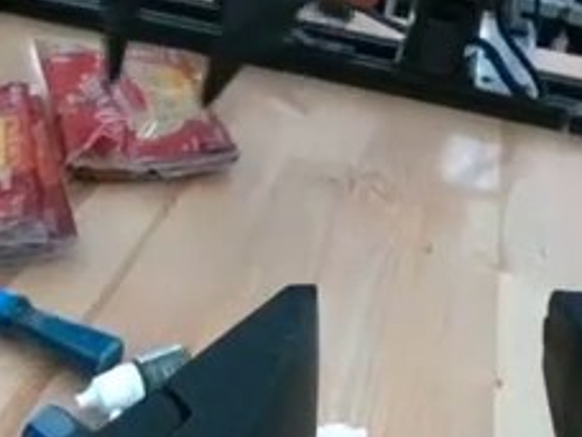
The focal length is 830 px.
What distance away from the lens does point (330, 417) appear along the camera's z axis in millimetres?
363

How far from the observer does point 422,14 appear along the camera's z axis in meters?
0.642

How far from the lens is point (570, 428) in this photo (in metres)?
0.094

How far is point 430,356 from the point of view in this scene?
1.323 feet

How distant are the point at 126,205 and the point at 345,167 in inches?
5.93

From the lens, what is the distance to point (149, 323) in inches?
15.79

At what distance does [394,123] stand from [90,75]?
0.721ft

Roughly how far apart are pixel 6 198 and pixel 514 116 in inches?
15.49

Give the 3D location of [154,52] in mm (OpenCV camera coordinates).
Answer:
(-110, -135, 676)

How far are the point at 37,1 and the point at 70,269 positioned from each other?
0.355m

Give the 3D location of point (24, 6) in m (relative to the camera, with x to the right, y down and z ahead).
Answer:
(-0.222, -0.178, 0.701)

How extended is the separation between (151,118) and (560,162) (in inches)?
11.52

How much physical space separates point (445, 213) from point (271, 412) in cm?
45.3

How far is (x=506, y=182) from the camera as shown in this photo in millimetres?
557

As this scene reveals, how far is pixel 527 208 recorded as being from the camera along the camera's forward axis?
1.750ft

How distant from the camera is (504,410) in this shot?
37.7cm

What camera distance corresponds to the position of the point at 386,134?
1.970 ft

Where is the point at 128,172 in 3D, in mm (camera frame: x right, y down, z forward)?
(-96, -28, 502)
